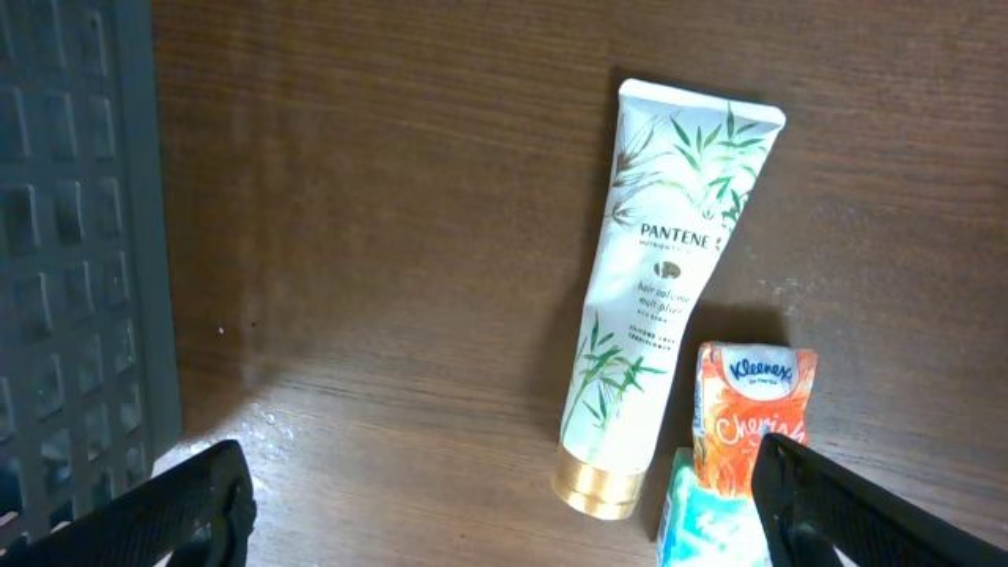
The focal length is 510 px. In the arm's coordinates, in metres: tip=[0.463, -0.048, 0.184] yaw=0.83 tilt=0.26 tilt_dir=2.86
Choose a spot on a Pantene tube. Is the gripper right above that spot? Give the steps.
Pantene tube: at (695, 139)
Going straight down, the gripper lands at: (546, 270)
Error right in the image ≈ 0.067 m
Error up in the image ≈ 0.068 m
Image right, in the arm's axes = (cos(yaw), sin(yaw)) = (cos(0.83), sin(0.83)) = (0.675, 0.738)
Image up, in the arm's axes = (-sin(yaw), cos(yaw)) = (-0.738, 0.675)
Move = error right × image right + error up × image up = 0.067 × (0.675, 0.738) + 0.068 × (-0.738, 0.675) = (-0.005, 0.095) m
Goal = tip + move = (0.463, -0.048) + (-0.005, 0.095) = (0.458, 0.047) m
Length of the move = √((-0.005)² + 0.095²) = 0.095 m
Lined up (within 0.02 m)? 0.095 ≥ 0.02, so no
